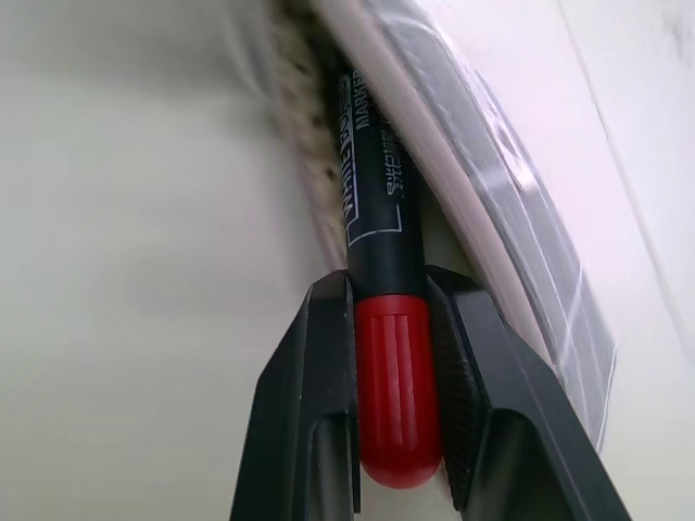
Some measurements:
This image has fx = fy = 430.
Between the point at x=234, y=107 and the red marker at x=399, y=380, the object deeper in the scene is the point at x=234, y=107.
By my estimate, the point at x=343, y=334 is 6.9 cm from the camera.
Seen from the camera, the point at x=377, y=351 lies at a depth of 7.8 cm.
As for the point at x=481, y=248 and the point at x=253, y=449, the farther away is the point at x=481, y=248.
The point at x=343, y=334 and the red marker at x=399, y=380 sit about 1.5 cm from each other.
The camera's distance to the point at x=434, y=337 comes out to 8.1 cm.
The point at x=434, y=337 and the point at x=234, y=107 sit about 9.1 cm from each other.
